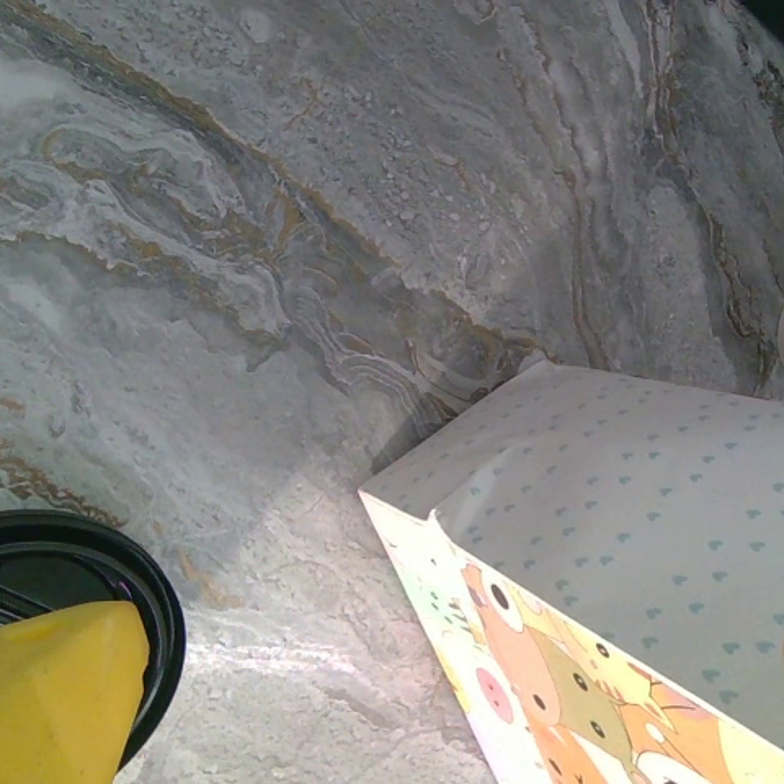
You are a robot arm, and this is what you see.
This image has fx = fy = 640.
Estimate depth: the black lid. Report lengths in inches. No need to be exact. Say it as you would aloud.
Seven inches
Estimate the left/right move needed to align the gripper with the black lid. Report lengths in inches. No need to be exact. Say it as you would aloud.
Left five inches
